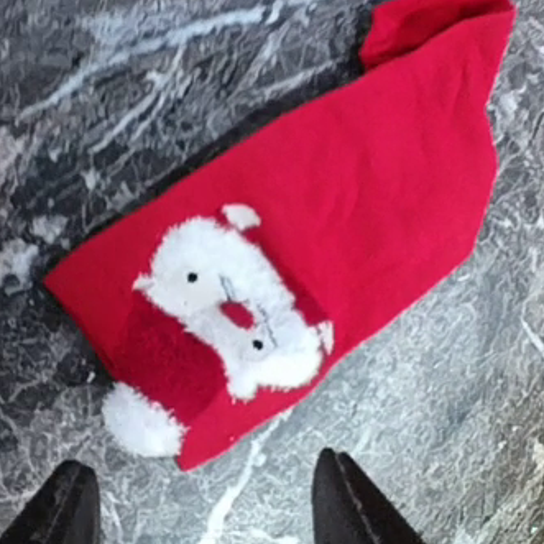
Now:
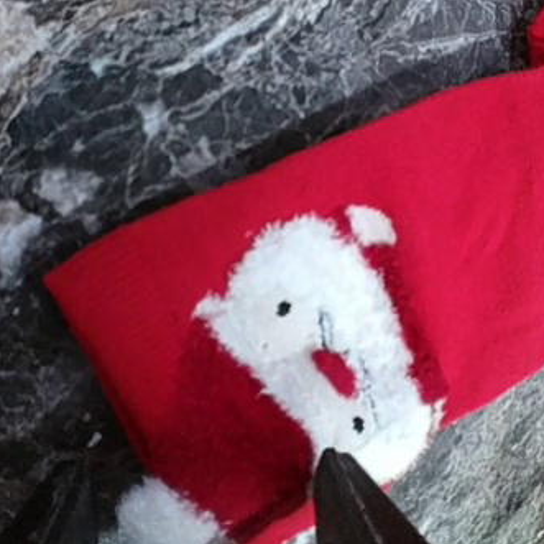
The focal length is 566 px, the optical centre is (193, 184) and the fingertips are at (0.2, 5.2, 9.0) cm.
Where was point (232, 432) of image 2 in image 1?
[169, 355]
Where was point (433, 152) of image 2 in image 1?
[278, 159]
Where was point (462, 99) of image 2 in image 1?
[294, 118]
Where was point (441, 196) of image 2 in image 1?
[292, 187]
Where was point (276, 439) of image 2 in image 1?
[199, 358]
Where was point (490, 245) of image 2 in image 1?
[346, 212]
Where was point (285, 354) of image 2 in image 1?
[201, 306]
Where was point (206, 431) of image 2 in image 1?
[152, 356]
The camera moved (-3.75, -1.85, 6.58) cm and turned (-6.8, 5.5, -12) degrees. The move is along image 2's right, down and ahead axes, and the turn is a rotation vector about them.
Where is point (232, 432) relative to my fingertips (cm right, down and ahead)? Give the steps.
Match in image 1: (169, 355)
Lens distortion: significant, but it mostly cancels in the depth
Without the rotation = (169, 355) rotated by (6.8, -5.5, 12) degrees = (88, 272)
Parallax in y = 272 − 432 = -160 px
Pixels from centre = 272 − 184 = 88 px
Depth = (focal length × move down − pixels from centre × move ahead) ÷ parallax = (566 × (-1.85) − 88 × 6.58) ÷ (-160) = (-1047.1 − 579.04) ÷ (-160) = -1626.14 ÷ (-160) = 10.2 cm
Right of the camera ≈ 0.7 cm
Down from the camera ≈ 4.8 cm
Offset = (right, down, depth) − fingertips = (0.7, 4.8, 10.2) − (0.2, 5.2, 9.0) = (0.5, -0.4, 1.2) cm
Between the fingers? maybe
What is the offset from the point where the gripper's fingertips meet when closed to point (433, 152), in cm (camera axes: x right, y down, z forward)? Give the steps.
Match in image 1: (278, 159)
Lens distortion: significant, but it mostly cancels in the depth
Without the rotation = (278, 159) rotated by (6.8, -5.5, 12) degrees = (234, 105)
Parallax in x = 234 − 433 = -199 px
Pixels from centre = 234 − 193 = 41 px
Depth = (focal length × move right − pixels from centre × move ahead) ÷ parallax = (566 × (-3.75) − 41 × 6.58) ÷ (-199) = (-2122.5 − 269.78) ÷ (-199) = -2392.28 ÷ (-199) = 12.0 cm
Right of the camera ≈ 5.4 cm
Down from the camera ≈ -0.7 cm
Offset = (right, down, depth) − fingertips = (5.4, -0.7, 12.0) − (0.2, 5.2, 9.0) = (5.2, -5.9, 3.0) cm
Between the fingers? no
